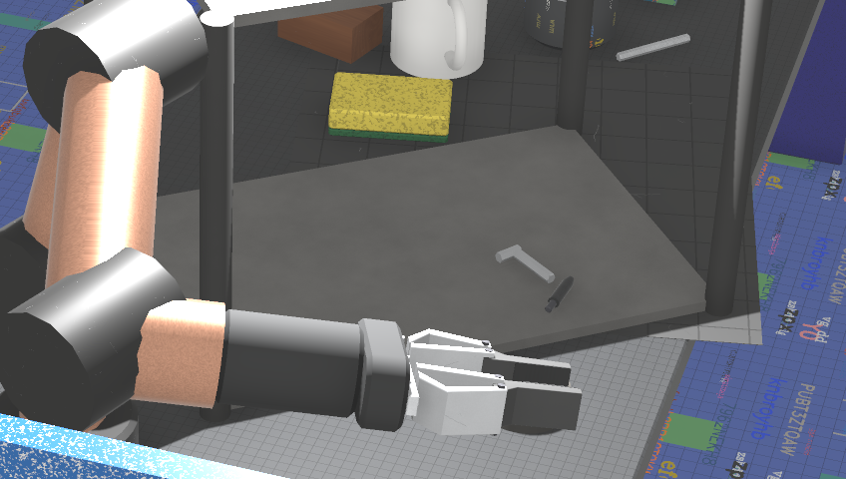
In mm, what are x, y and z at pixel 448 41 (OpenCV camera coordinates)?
(21, -166, 2348)

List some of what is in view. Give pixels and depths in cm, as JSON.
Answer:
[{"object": "plug", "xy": [560, 293], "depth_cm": 207.9}]

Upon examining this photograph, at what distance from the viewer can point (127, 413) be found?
1906mm

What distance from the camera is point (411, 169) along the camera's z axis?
2.231 metres

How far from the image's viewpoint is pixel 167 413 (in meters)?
1.965

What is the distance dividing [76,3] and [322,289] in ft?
6.595

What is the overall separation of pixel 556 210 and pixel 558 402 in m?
0.632

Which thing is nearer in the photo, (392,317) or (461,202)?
(392,317)

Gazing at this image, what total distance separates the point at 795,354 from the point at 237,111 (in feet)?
4.079

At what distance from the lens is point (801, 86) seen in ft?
12.101

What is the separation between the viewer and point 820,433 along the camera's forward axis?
324.3 centimetres

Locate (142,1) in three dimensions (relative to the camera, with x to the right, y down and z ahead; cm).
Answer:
(-17.1, -14.5, 170.2)

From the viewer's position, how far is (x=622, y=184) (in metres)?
2.243

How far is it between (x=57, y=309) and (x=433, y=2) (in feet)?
2.844

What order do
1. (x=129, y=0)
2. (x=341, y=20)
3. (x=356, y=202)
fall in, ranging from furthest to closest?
(x=341, y=20), (x=356, y=202), (x=129, y=0)

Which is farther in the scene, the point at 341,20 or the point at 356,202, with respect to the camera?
the point at 341,20

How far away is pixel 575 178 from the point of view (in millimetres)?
2231

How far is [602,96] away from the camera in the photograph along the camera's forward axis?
2.357 metres
